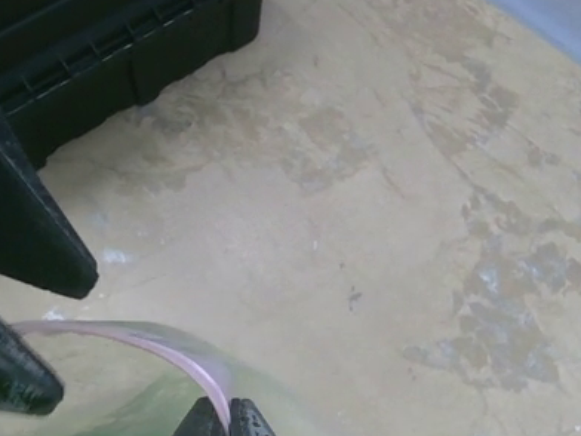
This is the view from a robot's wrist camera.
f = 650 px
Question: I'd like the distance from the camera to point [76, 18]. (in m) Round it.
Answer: It's about 0.44 m away.

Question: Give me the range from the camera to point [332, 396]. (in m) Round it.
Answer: 0.46 m.

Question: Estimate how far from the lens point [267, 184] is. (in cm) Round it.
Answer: It's roughly 55 cm from the lens.

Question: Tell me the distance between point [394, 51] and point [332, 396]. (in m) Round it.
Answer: Roughly 0.34 m in a straight line.

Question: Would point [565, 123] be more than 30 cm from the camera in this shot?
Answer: yes

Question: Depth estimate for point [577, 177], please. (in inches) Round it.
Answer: The depth is 23 in.

